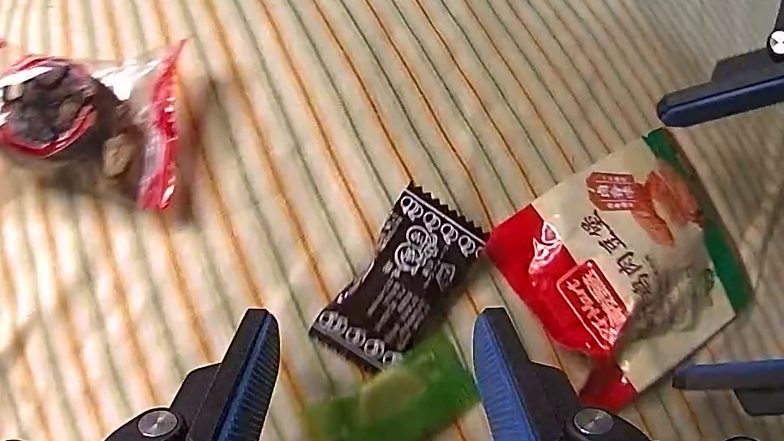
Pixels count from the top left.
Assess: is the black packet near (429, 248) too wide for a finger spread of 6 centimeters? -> No.
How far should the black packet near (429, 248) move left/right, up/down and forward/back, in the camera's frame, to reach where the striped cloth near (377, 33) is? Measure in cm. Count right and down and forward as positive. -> [-1.5, -7.2, 4.0]
